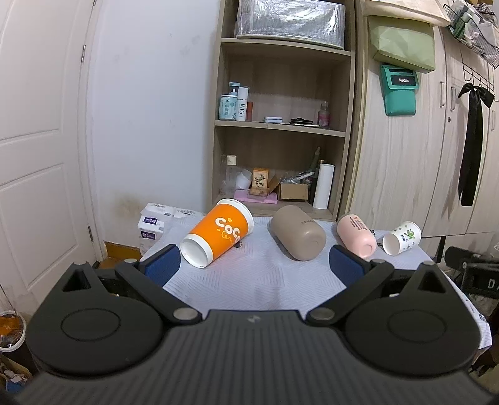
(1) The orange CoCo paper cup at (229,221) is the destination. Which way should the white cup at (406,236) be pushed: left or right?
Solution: Left.
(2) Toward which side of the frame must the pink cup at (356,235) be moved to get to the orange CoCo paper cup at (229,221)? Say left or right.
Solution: Left.
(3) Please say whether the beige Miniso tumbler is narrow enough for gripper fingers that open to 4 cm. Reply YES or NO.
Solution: NO.
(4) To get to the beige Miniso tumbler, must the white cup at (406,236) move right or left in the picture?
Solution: Left.
